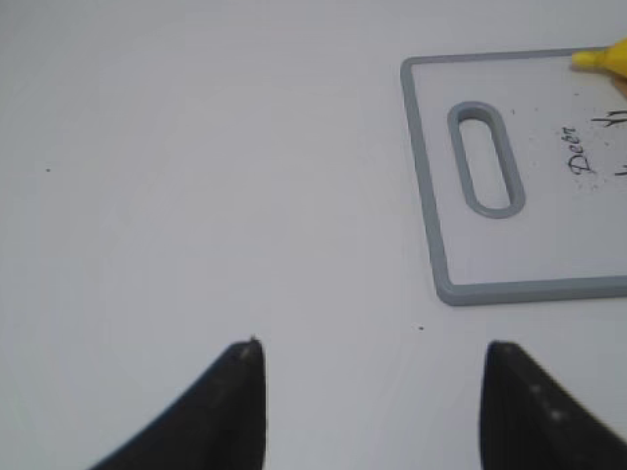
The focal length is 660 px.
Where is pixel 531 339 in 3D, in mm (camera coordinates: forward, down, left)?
(368, 59, -123)

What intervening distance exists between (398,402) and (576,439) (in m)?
0.28

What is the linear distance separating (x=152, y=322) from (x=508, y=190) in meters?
0.24

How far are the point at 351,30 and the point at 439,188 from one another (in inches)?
7.73

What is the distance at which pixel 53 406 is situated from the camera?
36.6 centimetres

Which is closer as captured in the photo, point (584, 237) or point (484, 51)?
point (584, 237)

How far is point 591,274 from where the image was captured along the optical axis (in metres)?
0.38

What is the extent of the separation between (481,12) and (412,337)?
32.6 cm

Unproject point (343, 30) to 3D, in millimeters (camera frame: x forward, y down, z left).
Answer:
(559, -175, -25)

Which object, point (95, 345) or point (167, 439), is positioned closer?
point (167, 439)

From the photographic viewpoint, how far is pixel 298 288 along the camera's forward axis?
400mm

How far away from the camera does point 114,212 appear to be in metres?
0.45

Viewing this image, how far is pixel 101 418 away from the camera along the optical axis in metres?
0.36

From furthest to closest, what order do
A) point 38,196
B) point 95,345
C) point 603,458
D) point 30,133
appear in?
point 30,133 → point 38,196 → point 95,345 → point 603,458

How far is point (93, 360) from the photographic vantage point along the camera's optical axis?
38.1cm

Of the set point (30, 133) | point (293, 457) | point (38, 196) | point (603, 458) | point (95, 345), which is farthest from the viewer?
point (30, 133)

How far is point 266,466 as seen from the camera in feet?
1.10

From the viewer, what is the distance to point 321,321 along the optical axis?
38.5 centimetres

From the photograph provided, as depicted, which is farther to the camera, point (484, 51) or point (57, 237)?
point (484, 51)

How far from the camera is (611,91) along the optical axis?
0.48 m

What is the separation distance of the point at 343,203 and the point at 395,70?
0.14 m

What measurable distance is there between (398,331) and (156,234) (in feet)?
0.56

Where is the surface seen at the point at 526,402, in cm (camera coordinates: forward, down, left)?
(9.2, 2.4, -3.0)
